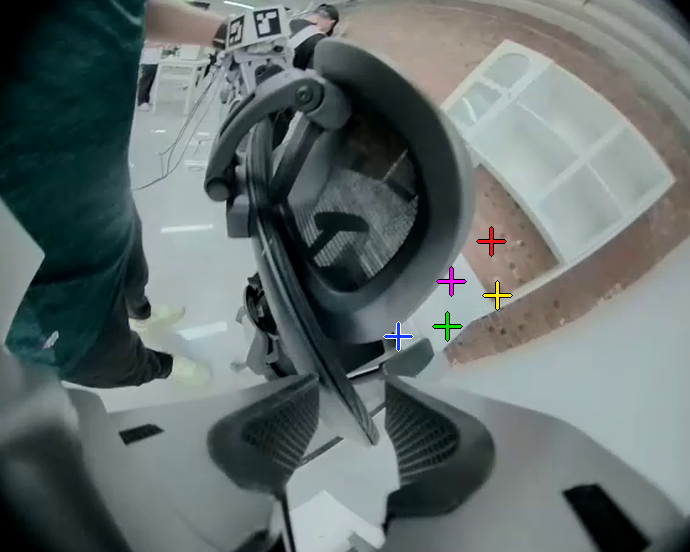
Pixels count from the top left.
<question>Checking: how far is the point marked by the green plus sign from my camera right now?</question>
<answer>Estimated at 674 mm.</answer>
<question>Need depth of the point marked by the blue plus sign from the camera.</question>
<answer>Around 692 mm.</answer>
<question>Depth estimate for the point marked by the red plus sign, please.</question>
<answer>Roughly 906 mm from the viewpoint.</answer>
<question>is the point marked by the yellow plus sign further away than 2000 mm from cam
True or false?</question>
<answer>false</answer>
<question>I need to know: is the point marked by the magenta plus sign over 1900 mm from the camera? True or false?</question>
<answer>false</answer>
